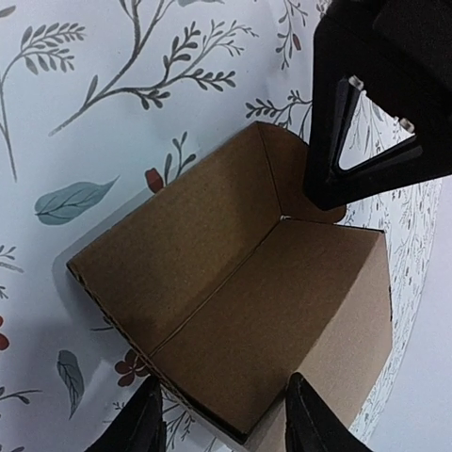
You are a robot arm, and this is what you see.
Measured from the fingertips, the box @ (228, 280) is 5.7 cm away.
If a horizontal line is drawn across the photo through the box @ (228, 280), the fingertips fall below it.
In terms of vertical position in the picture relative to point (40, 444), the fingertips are further up.
